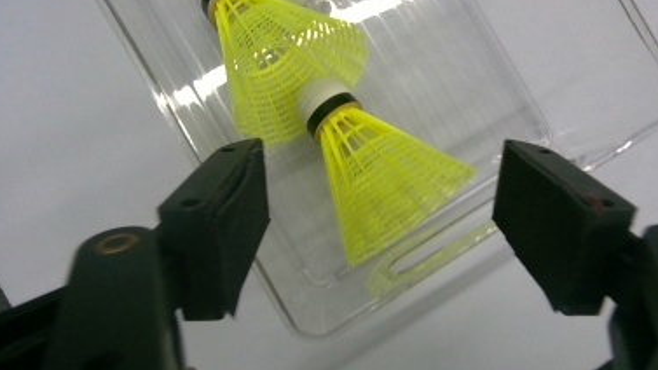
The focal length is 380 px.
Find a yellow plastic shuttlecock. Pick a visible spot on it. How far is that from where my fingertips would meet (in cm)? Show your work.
Where the fingertips would meet: at (381, 174), depth ≈ 10.8 cm
Yellow plastic shuttlecock: at (393, 177), depth ≈ 15.8 cm
Ahead = object depth - fingertip depth = 15.8 - 10.8 = 5.0 cm
Right of the fingertips ≈ 0.7 cm
Down from the fingertips ≈ -0.1 cm
Total distance = √(ahead² + right² + down²) = √(5.0² + 0.7² + (-0.1)²) = 5.0 cm
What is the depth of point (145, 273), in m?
0.064
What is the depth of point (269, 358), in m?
0.186
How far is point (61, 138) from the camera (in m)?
0.179
